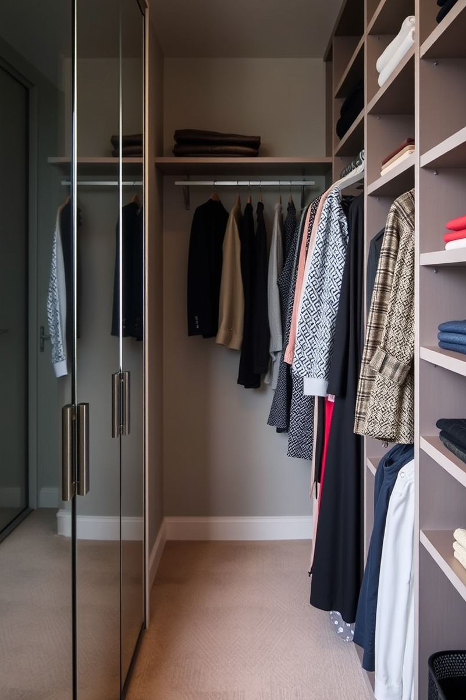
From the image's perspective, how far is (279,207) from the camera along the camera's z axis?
9.58ft

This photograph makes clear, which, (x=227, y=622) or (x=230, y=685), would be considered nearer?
(x=230, y=685)

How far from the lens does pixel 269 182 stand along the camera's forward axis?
2953 millimetres

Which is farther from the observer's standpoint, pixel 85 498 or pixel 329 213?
pixel 329 213

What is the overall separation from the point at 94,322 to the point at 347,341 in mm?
851

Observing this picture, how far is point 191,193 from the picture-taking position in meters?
3.08

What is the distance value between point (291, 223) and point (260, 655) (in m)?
1.95

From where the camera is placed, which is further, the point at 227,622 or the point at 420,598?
the point at 227,622

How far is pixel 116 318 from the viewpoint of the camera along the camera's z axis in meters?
1.84

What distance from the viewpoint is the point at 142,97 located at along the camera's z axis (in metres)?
2.31

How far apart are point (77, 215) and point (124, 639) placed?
4.68 ft

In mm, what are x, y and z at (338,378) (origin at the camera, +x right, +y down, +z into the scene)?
(359, 95, 1918)

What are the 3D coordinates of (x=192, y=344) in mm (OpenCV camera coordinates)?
(-224, -33, 3160)

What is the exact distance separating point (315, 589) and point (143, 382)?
1.03 m

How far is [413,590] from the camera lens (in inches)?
55.4

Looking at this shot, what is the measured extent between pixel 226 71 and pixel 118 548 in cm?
250

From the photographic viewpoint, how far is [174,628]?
2384mm

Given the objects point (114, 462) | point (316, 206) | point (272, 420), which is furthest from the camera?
point (272, 420)

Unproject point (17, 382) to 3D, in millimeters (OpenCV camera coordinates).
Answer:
(-378, 57, 1000)

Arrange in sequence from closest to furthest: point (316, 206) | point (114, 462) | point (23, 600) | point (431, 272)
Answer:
point (23, 600), point (431, 272), point (114, 462), point (316, 206)

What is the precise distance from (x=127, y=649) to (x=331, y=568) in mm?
762

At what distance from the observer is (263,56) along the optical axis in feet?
9.82

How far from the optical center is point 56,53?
1.18 meters
